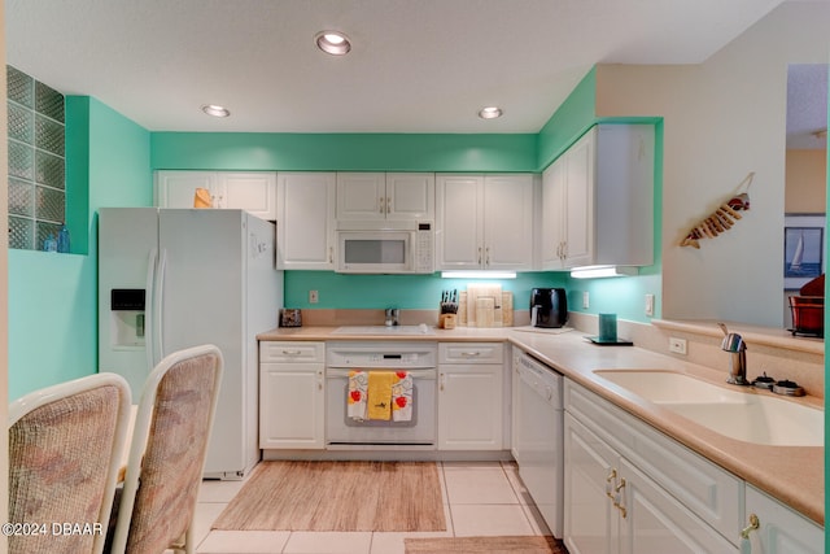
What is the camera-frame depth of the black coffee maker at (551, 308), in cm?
296.5
